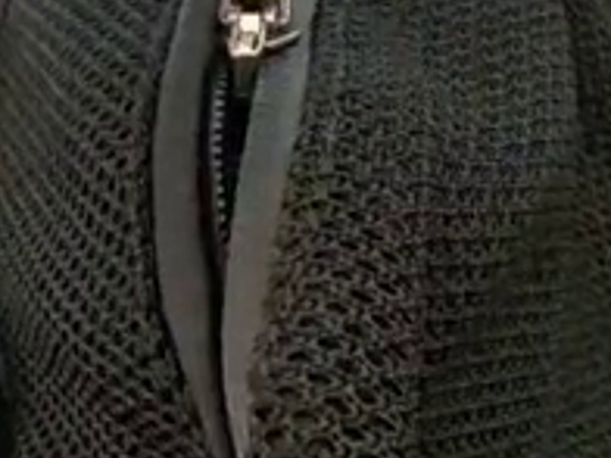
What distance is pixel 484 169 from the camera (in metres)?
0.13

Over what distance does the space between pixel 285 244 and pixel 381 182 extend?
0.01 meters

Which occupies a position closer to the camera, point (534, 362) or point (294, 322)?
point (294, 322)

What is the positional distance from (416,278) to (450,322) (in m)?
0.02

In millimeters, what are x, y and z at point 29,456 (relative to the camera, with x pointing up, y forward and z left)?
(-26, 112, 32)

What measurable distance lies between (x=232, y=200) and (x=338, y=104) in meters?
0.01

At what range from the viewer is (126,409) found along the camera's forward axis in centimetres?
10.5

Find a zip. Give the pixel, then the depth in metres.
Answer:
[254,7], 0.115 metres

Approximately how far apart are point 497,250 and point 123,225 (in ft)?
0.16

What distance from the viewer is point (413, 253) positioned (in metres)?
0.10

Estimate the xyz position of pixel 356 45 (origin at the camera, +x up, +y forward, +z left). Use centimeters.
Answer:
(2.0, 11.5, -0.5)

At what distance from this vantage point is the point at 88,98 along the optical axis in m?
0.12

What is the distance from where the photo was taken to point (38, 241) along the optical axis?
0.12 meters

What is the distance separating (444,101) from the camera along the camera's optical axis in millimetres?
122

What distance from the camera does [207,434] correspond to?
3.94 inches

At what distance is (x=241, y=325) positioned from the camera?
0.09 meters

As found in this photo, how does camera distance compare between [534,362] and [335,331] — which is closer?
[335,331]
